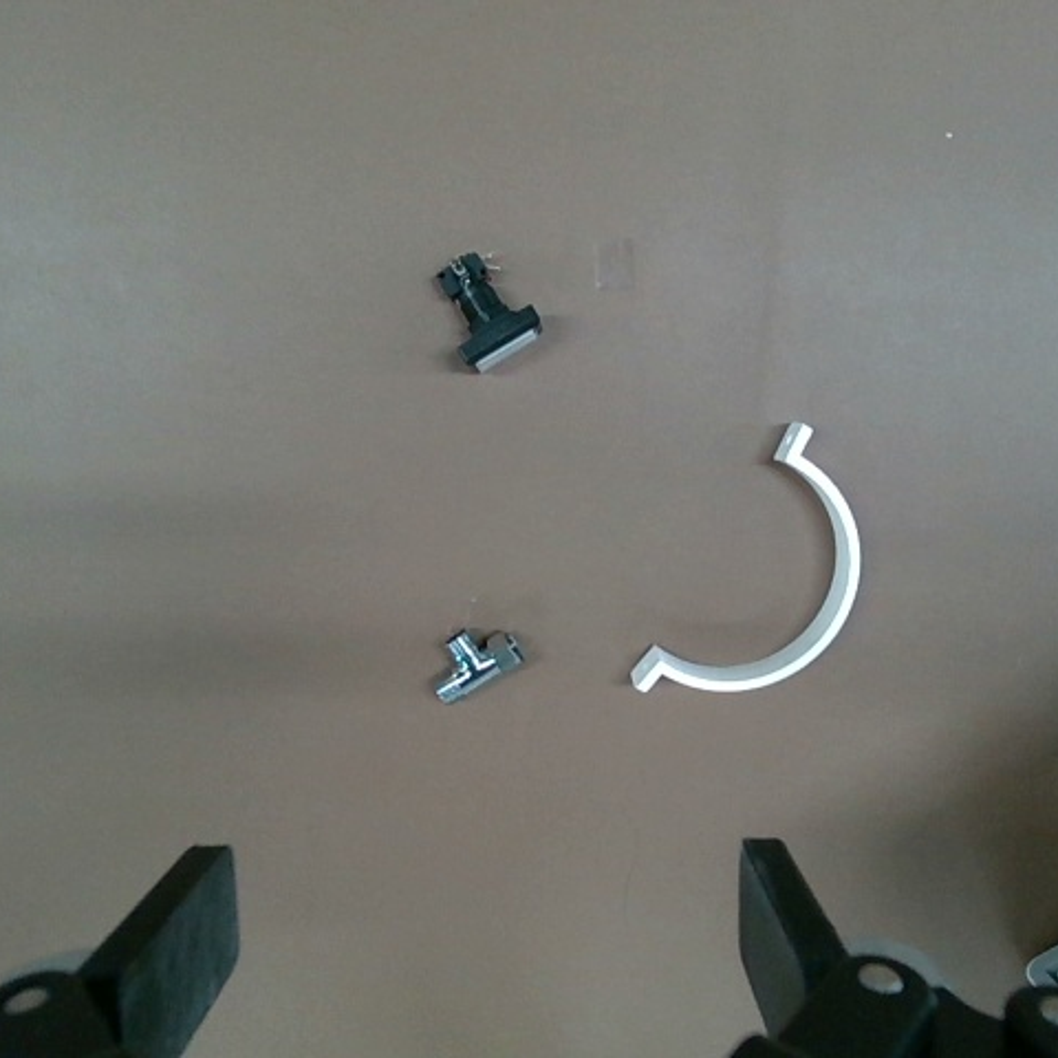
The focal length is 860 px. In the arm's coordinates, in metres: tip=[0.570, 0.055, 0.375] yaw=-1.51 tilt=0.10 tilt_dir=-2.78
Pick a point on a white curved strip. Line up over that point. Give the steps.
White curved strip: pixel (708, 677)
Going straight down, the gripper lands at: (511, 526)
Error right in the image ≈ 0.123 m
Error up in the image ≈ -0.100 m
Image right, in the arm's axes = (cos(yaw), sin(yaw)) = (cos(-1.51), sin(-1.51)) = (0.061, -0.998)
Image up, in the arm's axes = (-sin(yaw), cos(yaw)) = (0.998, 0.061)
Move = error right × image right + error up × image up = 0.123 × (0.061, -0.998) + (-0.100) × (0.998, 0.061) = (-0.092, -0.129) m
Goal = tip + move = (0.570, 0.055) + (-0.092, -0.129) = (0.478, -0.074) m
Distance to move = √((-0.092)² + (-0.129)²) = 0.158 m
Lined up before moving (within 0.02 m)? 0.158 ≥ 0.02, so no
